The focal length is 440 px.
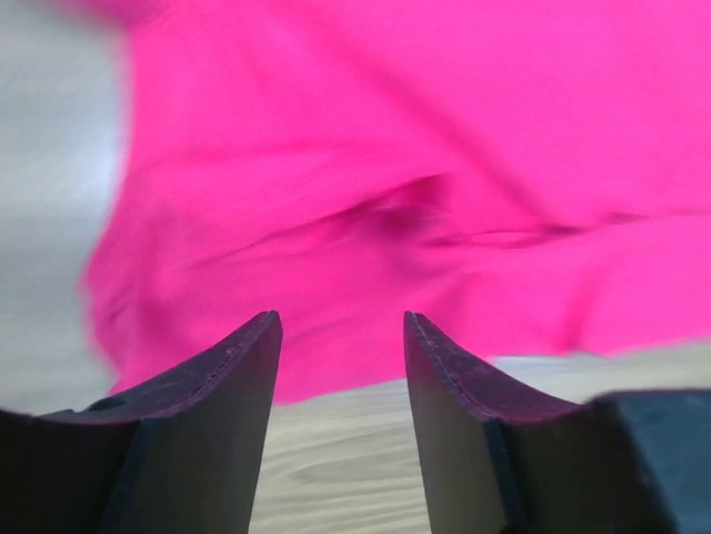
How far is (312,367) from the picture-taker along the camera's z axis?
0.242 meters

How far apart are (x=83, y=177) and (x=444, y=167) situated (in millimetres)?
184

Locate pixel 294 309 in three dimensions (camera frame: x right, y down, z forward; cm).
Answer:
(-3.4, 1.9, 23.2)

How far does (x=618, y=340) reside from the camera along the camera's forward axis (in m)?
0.272

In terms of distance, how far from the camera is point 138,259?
21.5 cm

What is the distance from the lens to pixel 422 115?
0.226 metres

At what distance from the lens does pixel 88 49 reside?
20.4 centimetres

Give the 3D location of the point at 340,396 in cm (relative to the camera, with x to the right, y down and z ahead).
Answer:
(-1.1, 7.2, 25.3)

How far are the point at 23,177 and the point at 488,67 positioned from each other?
0.241 meters

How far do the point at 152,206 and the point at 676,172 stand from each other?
0.971 ft

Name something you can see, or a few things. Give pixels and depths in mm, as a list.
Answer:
- blurred shirt [389,189]: 224 mm

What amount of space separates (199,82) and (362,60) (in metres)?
0.081

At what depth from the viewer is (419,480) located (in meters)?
0.271

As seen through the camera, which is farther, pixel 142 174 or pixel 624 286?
pixel 624 286

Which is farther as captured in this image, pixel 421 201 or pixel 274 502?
pixel 274 502

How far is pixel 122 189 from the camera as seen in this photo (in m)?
0.213

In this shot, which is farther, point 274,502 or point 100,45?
point 274,502

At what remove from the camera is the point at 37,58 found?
20.1cm
